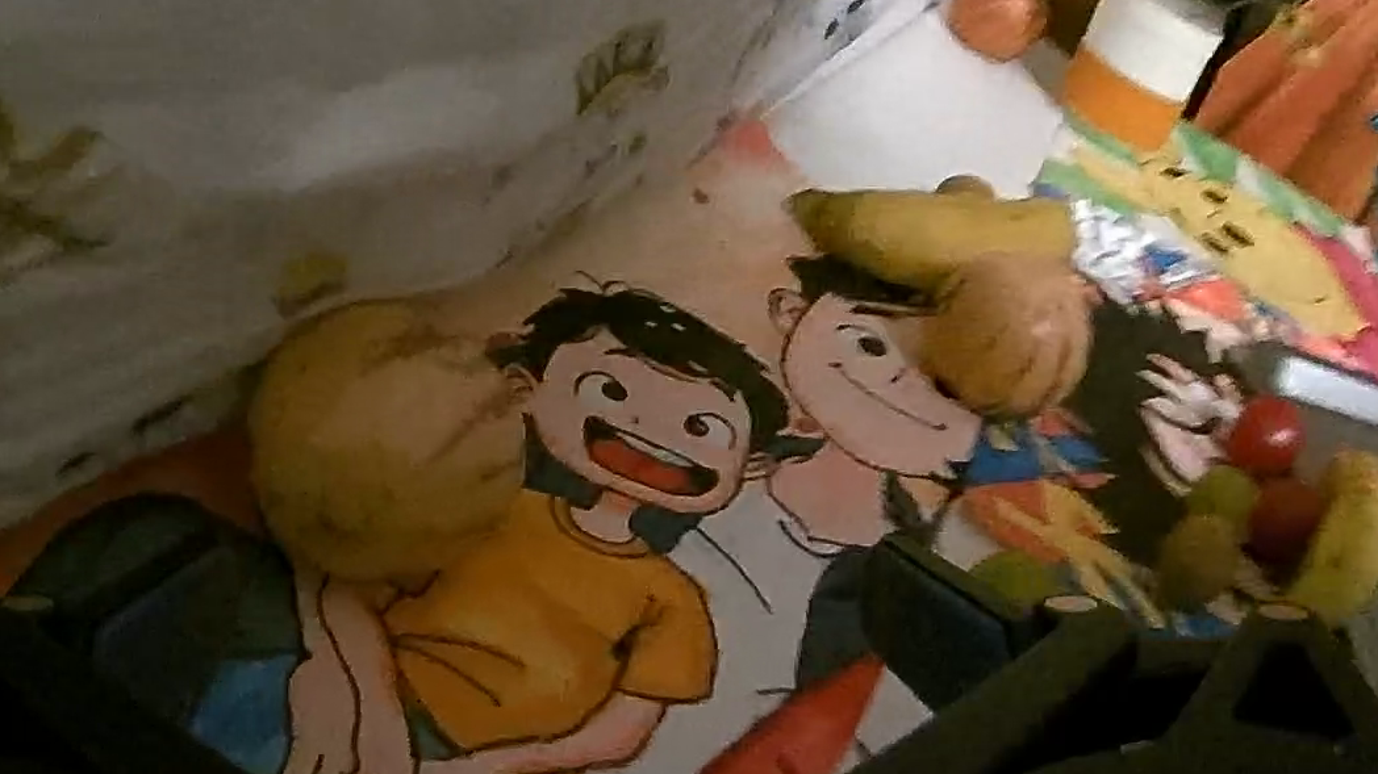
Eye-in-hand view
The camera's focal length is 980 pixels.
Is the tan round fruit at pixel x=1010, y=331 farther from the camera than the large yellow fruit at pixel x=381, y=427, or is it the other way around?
tan round fruit

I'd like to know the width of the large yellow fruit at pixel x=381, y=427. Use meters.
0.05

